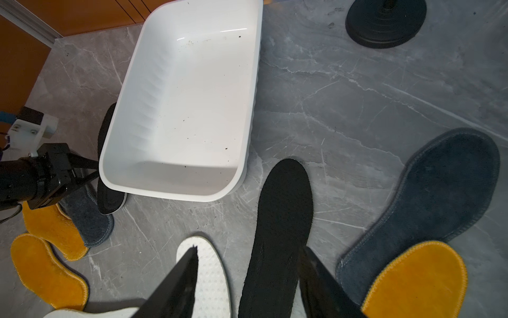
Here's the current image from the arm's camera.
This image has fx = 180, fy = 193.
- how far left-right is the orange insoles at (414,278) relative to the hand
In m, please. Use signs: + is right.
= 0.191
- How much approach distance remains between the fingertips and the orange insoles at (414,278) in m?
= 0.064
- how far up or down should you move the gripper, in its own frame, to line up on the orange insoles at (414,278) in m? Positive means up.
= -0.122
